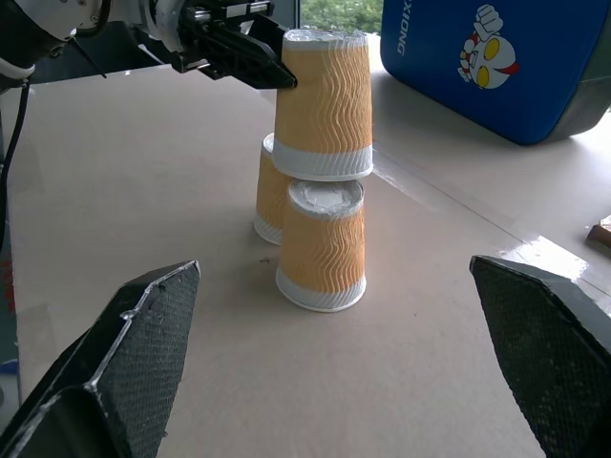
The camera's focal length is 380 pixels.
**Question:** Does the small pyramid at (324, 245) appear closer to the camera than the surface at (419, 29) in this picture?
Options: No | Yes
**Answer:** Yes

**Question:** Does the surface at (14, 312) appear closer to the camera than the surface at (73, 204) in this picture?
Options: No | Yes
**Answer:** Yes

**Question:** Does the surface at (488, 239) appear closer to the camera than the surface at (474, 440) in this picture?
Options: No | Yes
**Answer:** No

**Question:** Does the surface at (538, 426) appear closer to the camera than the surface at (380, 290) in this picture?
Options: Yes | No
**Answer:** Yes

**Question:** need distance the surface at (73, 204) to the surface at (14, 312)
Options: 13.5 cm | 23.4 cm
**Answer:** 13.5 cm

**Question:** How far apart are the small pyramid at (324, 245) and the surface at (380, 290) in real space, point to point?
Options: 7.0 cm | 3.5 cm | 1.7 cm
**Answer:** 7.0 cm

**Question:** What distance separates the surface at (488, 239) from the surface at (419, 29)?
Options: 38.0 cm | 27.1 cm
**Answer:** 38.0 cm

